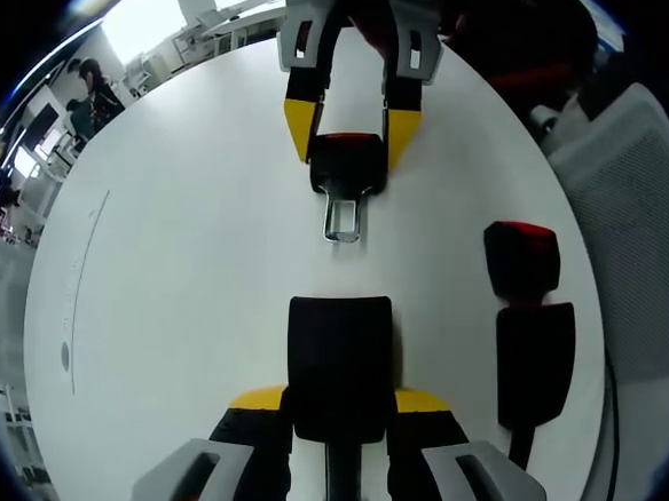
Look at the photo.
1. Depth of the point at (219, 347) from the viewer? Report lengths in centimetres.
approximately 14 cm
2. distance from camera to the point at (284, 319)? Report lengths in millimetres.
approximately 139 mm
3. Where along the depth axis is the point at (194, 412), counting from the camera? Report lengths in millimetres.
approximately 118 mm
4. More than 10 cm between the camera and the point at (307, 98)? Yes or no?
yes
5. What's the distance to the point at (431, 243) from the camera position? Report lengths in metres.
approximately 0.15 m
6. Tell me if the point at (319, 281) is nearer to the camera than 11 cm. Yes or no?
no
